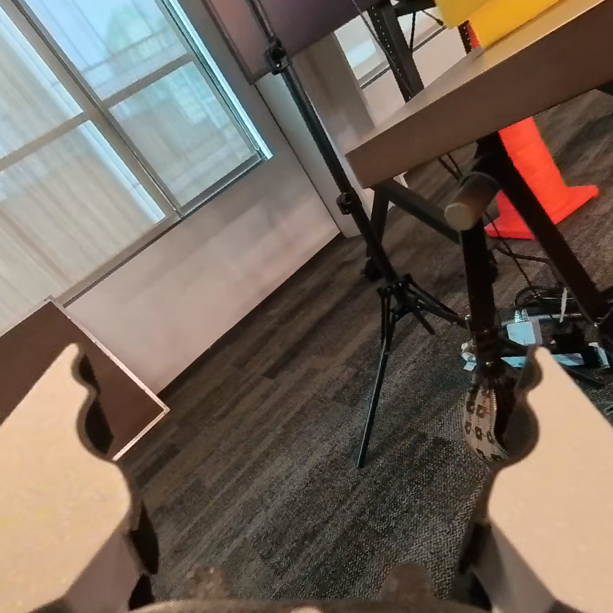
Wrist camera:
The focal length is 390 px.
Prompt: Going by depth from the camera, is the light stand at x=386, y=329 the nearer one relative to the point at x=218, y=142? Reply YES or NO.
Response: YES

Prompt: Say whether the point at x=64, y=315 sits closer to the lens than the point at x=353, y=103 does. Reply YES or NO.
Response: YES

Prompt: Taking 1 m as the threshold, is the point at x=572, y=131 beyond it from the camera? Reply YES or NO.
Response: YES

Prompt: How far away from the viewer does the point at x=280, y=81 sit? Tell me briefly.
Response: 2.57 m or so.

